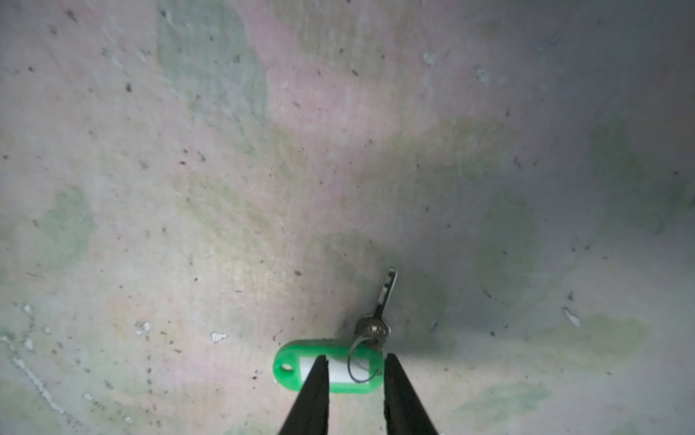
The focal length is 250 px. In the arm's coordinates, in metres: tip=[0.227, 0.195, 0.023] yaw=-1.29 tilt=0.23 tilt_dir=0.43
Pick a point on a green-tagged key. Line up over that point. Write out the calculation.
Green-tagged key: at (340, 373)
Going straight down, the gripper lands at: (351, 350)
Gap right in the image ≈ -0.004 m
Gap up in the image ≈ -0.010 m
Image right, in the arm's axes = (cos(yaw), sin(yaw)) = (cos(-1.29), sin(-1.29)) = (0.277, -0.961)
Image up, in the arm's axes = (-sin(yaw), cos(yaw)) = (0.961, 0.277)
Move = gap right × image right + gap up × image up = -0.004 × (0.277, -0.961) + (-0.010) × (0.961, 0.277) = (-0.011, 0.001) m
Target = tip + move = (0.227, 0.195) + (-0.011, 0.001) = (0.216, 0.196) m
Distance to move = √((-0.011)² + 0.001²) = 0.011 m
Lined up before the move (within 0.02 m)? 0.011 < 0.02, so yes
